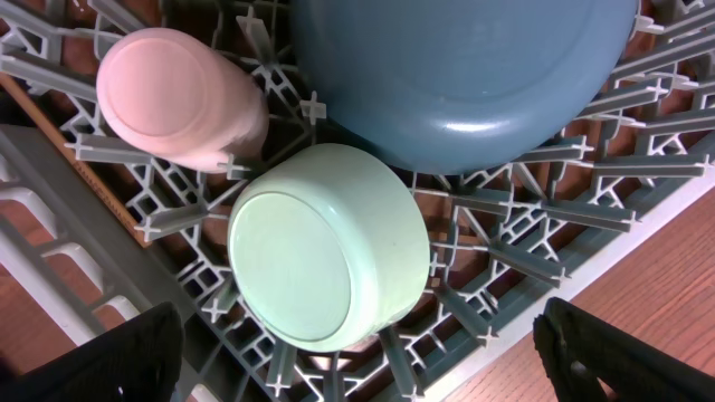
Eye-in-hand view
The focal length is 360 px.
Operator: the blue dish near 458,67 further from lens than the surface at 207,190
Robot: no
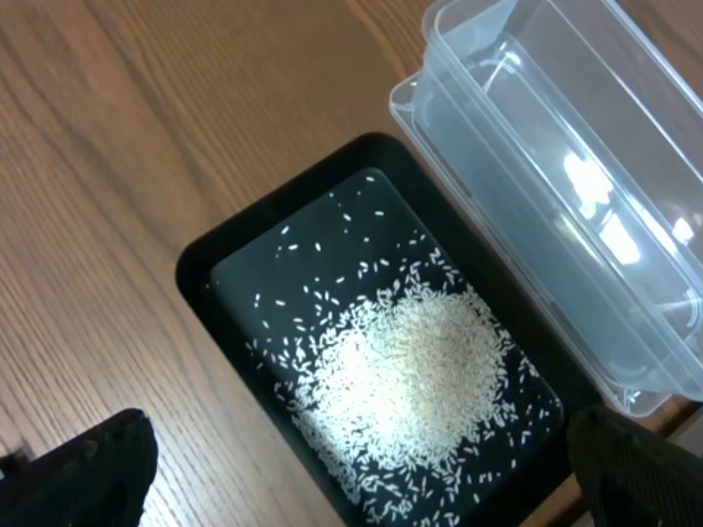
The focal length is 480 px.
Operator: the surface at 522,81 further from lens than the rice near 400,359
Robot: yes
